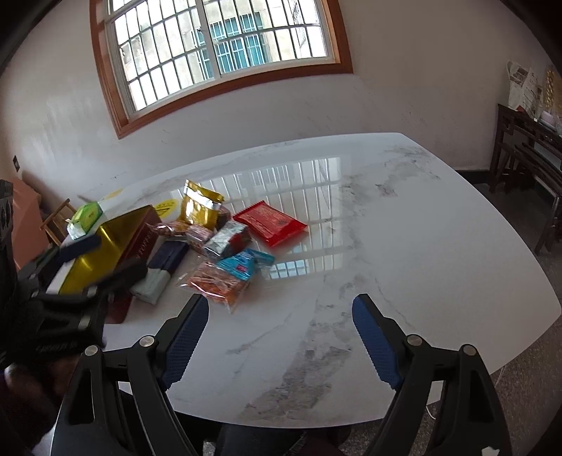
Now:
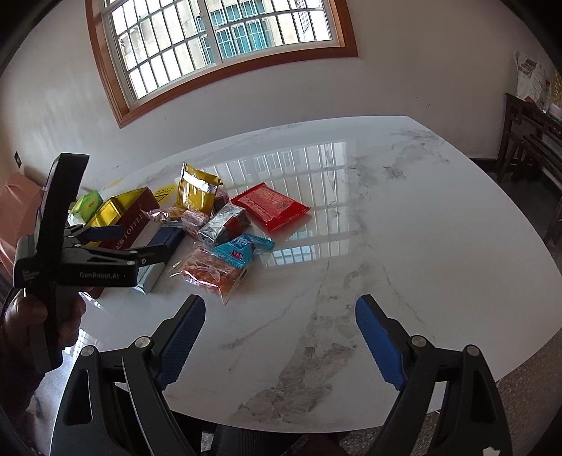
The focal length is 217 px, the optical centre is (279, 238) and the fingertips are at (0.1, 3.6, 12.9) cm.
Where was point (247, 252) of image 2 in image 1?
[251, 265]
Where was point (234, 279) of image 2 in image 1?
[239, 290]
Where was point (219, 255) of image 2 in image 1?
[224, 269]
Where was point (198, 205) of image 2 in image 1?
[202, 221]
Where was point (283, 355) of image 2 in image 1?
[286, 357]
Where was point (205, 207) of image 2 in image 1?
[209, 223]
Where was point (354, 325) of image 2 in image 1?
[349, 329]
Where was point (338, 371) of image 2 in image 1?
[336, 371]
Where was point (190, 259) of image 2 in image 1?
[196, 272]
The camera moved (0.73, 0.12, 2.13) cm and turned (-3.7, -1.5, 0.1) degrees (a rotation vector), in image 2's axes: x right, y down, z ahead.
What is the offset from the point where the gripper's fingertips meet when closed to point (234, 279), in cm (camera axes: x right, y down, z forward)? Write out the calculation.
In image 1: (239, 290)
Lens distortion: small
Without the rotation = (239, 290) rotated by (3.7, 1.5, -0.1) degrees = (245, 275)
Disparity in x = 245 − 234 = 11 px
Pixels from centre = 245 − 279 = -34 px
Depth = (focal length × move right − pixels from centre × move ahead) ÷ disparity = (217 × 0.73 − (-34) × 2.13) ÷ 11 = (158.41 − (-72.42)) ÷ 11 = 230.83 ÷ 11 = 21.0 cm
Right of the camera ≈ -4.5 cm
Down from the camera ≈ 4.1 cm
From the fingertips = (right, down, depth) − fingertips = (-4.5, 4.1, 21.0) − (0.1, 3.6, 12.9) = (-4.6, 0.5, 8.1) cm
Would closing now pinch that exact spot? no
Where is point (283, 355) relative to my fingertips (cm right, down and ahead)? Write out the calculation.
In image 1: (286, 357)
Lens distortion: too large to triangulate
Estimated depth ≈ 15.6 cm
Right of the camera ≈ 0.3 cm
Down from the camera ≈ 9.4 cm
From the fingertips = (right, down, depth) − fingertips = (0.3, 9.4, 15.6) − (0.1, 3.6, 12.9) = (0.2, 5.8, 2.7) cm
Would closing now pinch that exact spot? no
